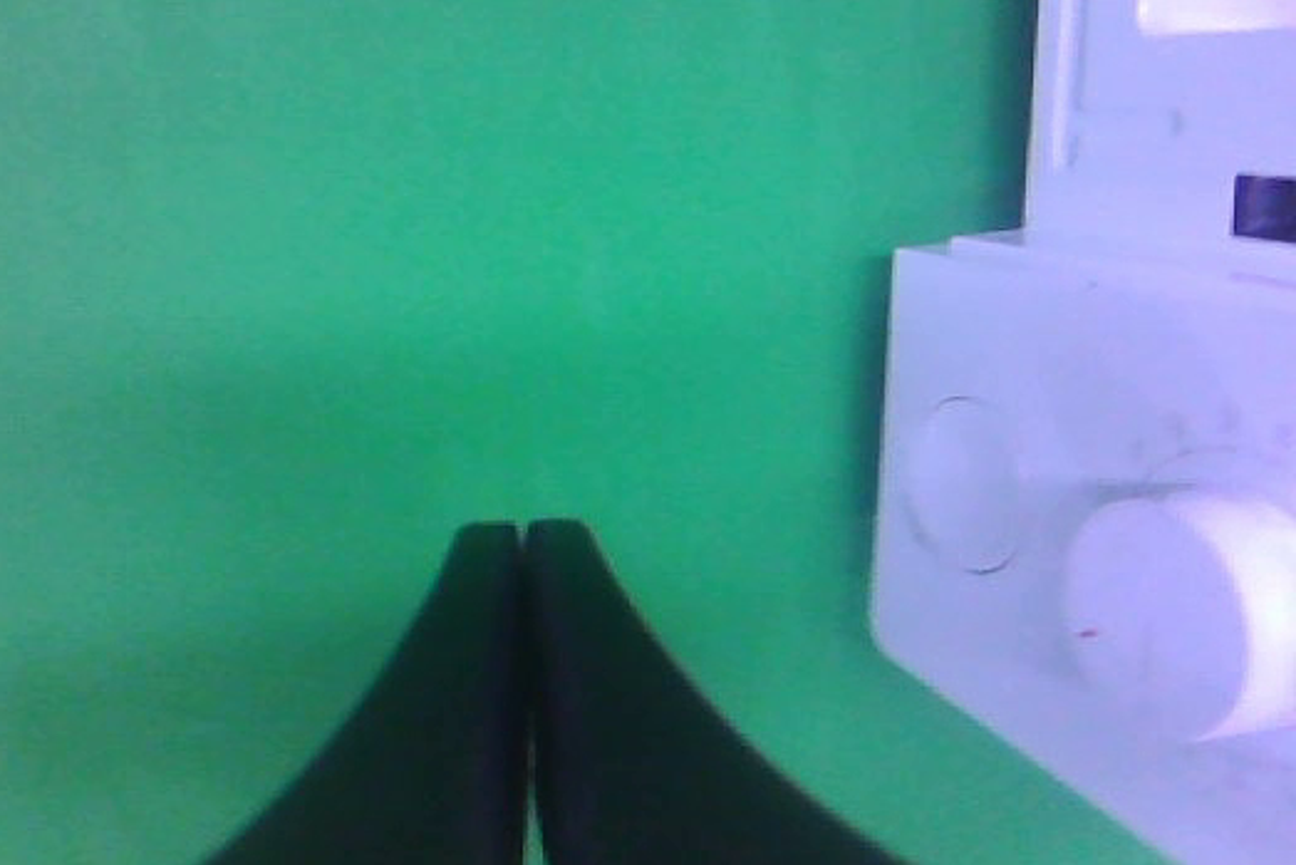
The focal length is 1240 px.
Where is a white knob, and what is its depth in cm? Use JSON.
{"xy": [1178, 613], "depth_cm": 18.7}
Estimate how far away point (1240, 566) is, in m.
0.182
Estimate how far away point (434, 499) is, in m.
0.259
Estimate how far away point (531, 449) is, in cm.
26.4
